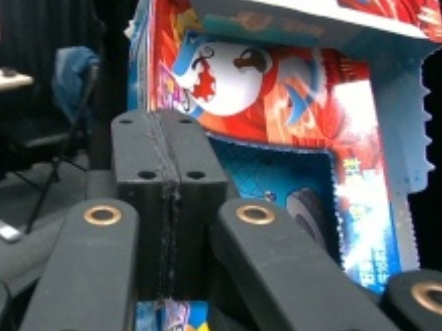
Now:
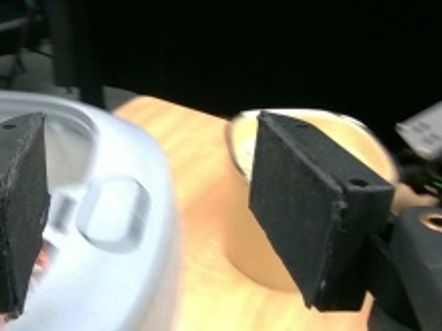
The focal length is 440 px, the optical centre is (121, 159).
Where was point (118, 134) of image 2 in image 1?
out of view
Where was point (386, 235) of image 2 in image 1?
on the gripper
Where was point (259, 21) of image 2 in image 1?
hidden
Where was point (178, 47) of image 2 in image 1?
hidden
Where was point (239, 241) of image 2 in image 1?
out of view
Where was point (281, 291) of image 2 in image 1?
out of view
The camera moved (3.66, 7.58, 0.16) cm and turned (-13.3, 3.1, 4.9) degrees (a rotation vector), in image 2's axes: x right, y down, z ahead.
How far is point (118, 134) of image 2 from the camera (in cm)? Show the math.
In image 1: out of view, so can't triangulate
Estimated depth ≈ 21.7 cm
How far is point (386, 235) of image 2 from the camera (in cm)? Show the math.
In image 1: it moves with the camera, so can't triangulate
Estimated depth ≈ 7.8 cm
